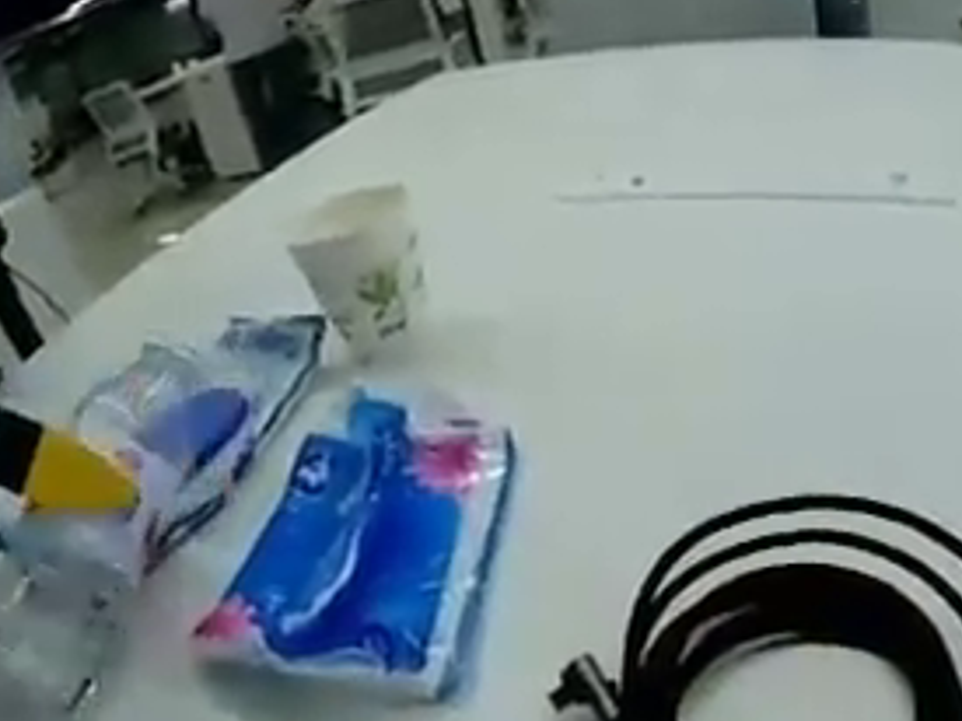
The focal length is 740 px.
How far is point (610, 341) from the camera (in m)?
0.371
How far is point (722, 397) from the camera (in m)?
0.317
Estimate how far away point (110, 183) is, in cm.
407.5
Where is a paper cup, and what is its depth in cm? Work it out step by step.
Position in the image: (358, 243)
Endpoints: (315, 296), (413, 243)
Apparent size = √((413 − 315)² + (296 − 243)²) = 111 px
True size ≈ 5.9 cm
Depth = focal length × true size ÷ apparent size = 740 × 5.9 ÷ 111 = 39.3 cm
